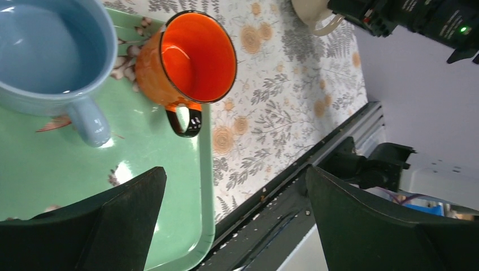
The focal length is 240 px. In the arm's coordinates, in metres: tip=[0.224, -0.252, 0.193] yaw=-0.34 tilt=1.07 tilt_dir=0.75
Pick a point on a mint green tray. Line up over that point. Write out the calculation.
Mint green tray: pixel (55, 171)
Going straight down, the gripper lands at: (141, 155)
Gap right in the picture ~ -0.080 m
Gap up in the picture ~ -0.013 m
Picture right, in the arm's axes = (cos(yaw), sin(yaw)) = (cos(-0.34), sin(-0.34)) = (0.943, -0.333)
Picture up, in the arm's axes = (-sin(yaw), cos(yaw)) = (0.333, 0.943)
Move = gap right * picture right + gap up * picture up = -0.080 * (0.943, -0.333) + (-0.013) * (0.333, 0.943) = (-0.080, 0.014) m
Target = tip + move = (0.224, -0.252) + (-0.080, 0.014) = (0.144, -0.238) m
Length of the move = sqrt((-0.080)**2 + 0.014**2) = 0.081 m
Lined up before moving (within 0.02 m)? 0.081 >= 0.02, so no
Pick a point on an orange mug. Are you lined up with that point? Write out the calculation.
Orange mug: pixel (185, 75)
Going straight down, the gripper lands at: (141, 155)
Gap right in the picture ~ 0.051 m
Gap up in the picture ~ 0.102 m
Picture right, in the arm's axes = (cos(yaw), sin(yaw)) = (cos(-0.34), sin(-0.34)) = (0.943, -0.333)
Picture up, in the arm's axes = (-sin(yaw), cos(yaw)) = (0.333, 0.943)
Move = gap right * picture right + gap up * picture up = 0.051 * (0.943, -0.333) + 0.102 * (0.333, 0.943) = (0.082, 0.079) m
Target = tip + move = (0.224, -0.252) + (0.082, 0.079) = (0.306, -0.173) m
Length of the move = sqrt(0.082**2 + 0.079**2) = 0.114 m
Lined up (within 0.02 m)? 0.114 >= 0.02, so no
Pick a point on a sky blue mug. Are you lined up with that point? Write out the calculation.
Sky blue mug: pixel (59, 49)
Going straight down, the gripper lands at: (141, 155)
Gap right in the picture ~ -0.080 m
Gap up in the picture ~ 0.104 m
Picture right, in the arm's axes = (cos(yaw), sin(yaw)) = (cos(-0.34), sin(-0.34)) = (0.943, -0.333)
Picture up, in the arm's axes = (-sin(yaw), cos(yaw)) = (0.333, 0.943)
Move = gap right * picture right + gap up * picture up = -0.080 * (0.943, -0.333) + 0.104 * (0.333, 0.943) = (-0.041, 0.125) m
Target = tip + move = (0.224, -0.252) + (-0.041, 0.125) = (0.183, -0.127) m
Length of the move = sqrt((-0.041)**2 + 0.125**2) = 0.132 m
Lined up (within 0.02 m)? 0.132 >= 0.02, so no
